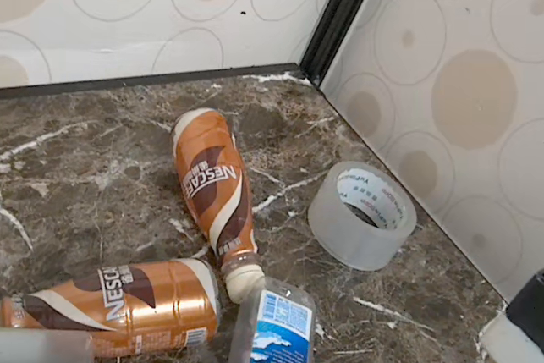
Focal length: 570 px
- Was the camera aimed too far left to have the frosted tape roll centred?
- Yes
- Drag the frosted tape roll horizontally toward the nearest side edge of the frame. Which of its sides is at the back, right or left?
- Left
